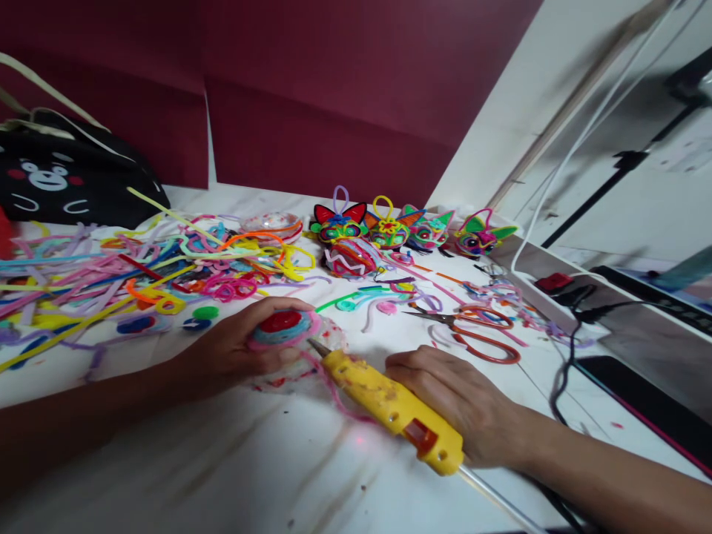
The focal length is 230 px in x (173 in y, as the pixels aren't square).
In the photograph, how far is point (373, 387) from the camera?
15.1 centimetres

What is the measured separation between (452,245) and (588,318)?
0.331 m

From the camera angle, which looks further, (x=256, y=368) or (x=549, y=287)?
(x=549, y=287)

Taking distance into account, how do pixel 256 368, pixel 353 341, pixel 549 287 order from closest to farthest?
pixel 256 368 → pixel 353 341 → pixel 549 287

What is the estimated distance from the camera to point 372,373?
16.2cm

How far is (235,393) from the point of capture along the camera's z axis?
7.55 inches

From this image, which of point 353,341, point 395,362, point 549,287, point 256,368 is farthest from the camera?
point 549,287

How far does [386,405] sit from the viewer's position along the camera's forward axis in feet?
0.469

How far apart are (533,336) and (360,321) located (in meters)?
0.266

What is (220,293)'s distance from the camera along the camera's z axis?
0.956ft

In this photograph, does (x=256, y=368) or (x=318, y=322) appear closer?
(x=256, y=368)

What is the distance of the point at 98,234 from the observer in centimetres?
35.7

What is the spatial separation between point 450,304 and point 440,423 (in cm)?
27.3

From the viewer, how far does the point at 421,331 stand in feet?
1.064

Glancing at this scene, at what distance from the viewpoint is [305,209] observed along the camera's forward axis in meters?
0.528

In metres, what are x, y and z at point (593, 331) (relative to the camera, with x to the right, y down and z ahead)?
(0.352, 0.128, 0.367)

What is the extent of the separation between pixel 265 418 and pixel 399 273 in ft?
1.134

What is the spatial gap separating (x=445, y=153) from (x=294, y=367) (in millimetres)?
617

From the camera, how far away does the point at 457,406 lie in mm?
153

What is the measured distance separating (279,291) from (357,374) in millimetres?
217

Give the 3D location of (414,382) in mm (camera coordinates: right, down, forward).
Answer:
(40, 107, 162)

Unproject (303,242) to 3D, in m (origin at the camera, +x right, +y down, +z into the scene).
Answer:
(-0.114, -0.069, 0.490)
